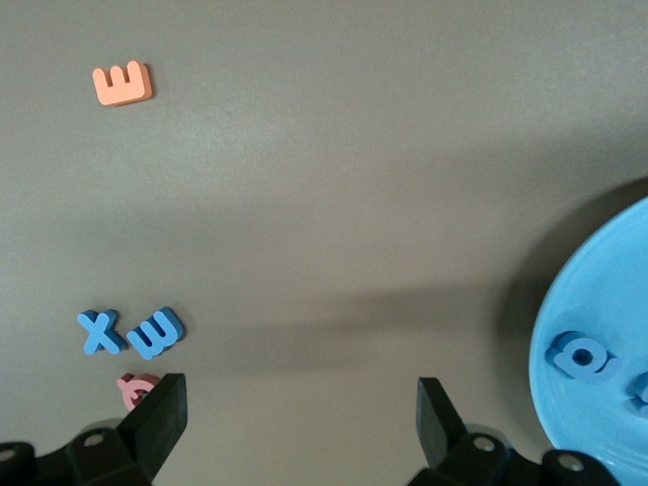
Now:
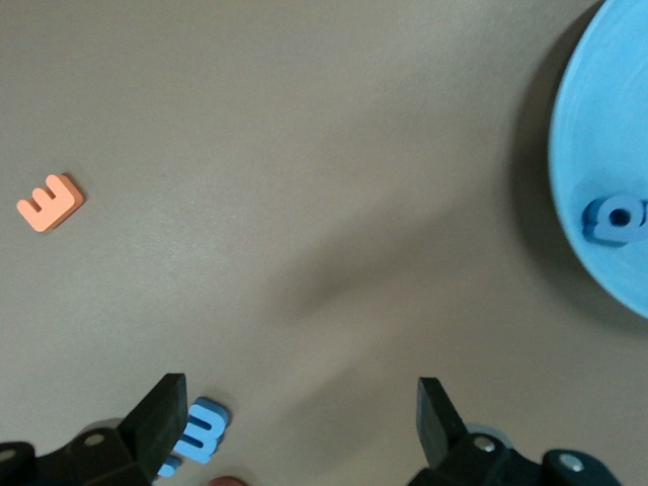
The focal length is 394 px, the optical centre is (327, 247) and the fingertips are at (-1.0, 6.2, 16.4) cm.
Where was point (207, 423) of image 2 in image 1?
[163, 330]
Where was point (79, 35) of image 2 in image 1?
out of view
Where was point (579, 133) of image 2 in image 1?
[595, 271]
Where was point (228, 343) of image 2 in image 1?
[212, 278]
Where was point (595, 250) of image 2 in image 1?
[548, 370]
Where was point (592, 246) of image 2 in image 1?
[547, 366]
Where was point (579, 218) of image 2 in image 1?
[550, 339]
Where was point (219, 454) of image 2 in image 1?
[161, 358]
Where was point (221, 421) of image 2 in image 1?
[175, 334]
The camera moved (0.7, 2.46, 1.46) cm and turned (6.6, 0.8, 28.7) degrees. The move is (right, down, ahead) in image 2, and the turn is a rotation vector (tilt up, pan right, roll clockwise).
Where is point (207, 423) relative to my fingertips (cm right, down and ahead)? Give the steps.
Match in image 1: (163, 330)
Lens distortion: small
Corrected for the turn = (163, 330) rotated by (-6.6, -0.8, -28.7) degrees = (224, 452)
Shift in y = 452 - 423 = 29 px
Pixels from centre = 452 - 247 = 205 px
Depth = (focal length * move down - pixels from centre * move ahead) / shift = (394 * 2.46 - 205 * 1.46) / 29 = (969.24 - 299.3) / 29 = 669.94 / 29 = 23.1 cm
Right of the camera = (x - centre x) * depth / focal length = (207 - 327) * 23.1 / 394 = -7.0 cm
Down from the camera = (y - centre y) * depth / focal length = (423 - 247) * 23.1 / 394 = 10.3 cm
Offset = (right, down, depth) - fingertips = (-7.0, 10.3, 23.1) - (-1.0, 6.2, 16.4) = (-6.0, 4.1, 6.7) cm
If I closed now, would that point be between the fingertips? no
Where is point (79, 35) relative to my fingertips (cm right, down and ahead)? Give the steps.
Match in image 1: out of view, so can't triangulate
Estimated depth ~ 20.7 cm
Right of the camera ~ -13.2 cm
Down from the camera ~ -11.3 cm
Offset = (right, down, depth) - fingertips = (-13.2, -11.3, 20.7) - (-1.0, 6.2, 16.4) = (-12.2, -17.5, 4.3) cm
If I closed now, would that point be between the fingertips? no
